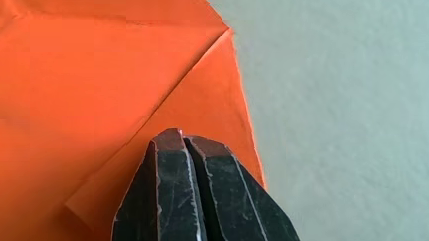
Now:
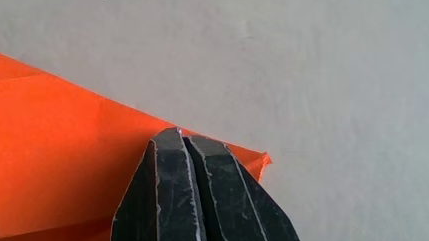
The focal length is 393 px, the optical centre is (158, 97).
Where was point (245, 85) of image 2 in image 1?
out of view
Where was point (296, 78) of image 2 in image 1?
out of view
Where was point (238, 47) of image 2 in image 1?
out of view
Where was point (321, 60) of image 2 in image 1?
out of view
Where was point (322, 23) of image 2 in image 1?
out of view
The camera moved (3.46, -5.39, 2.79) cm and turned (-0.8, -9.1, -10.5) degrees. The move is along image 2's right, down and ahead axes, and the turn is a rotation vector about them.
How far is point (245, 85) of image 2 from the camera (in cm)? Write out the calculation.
Same point in image 1: out of view, so can't triangulate
Depth by eye ≈ 12.0 cm
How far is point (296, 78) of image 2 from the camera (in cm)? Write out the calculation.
Same point in image 1: out of view, so can't triangulate
Depth by eye ≈ 12.1 cm
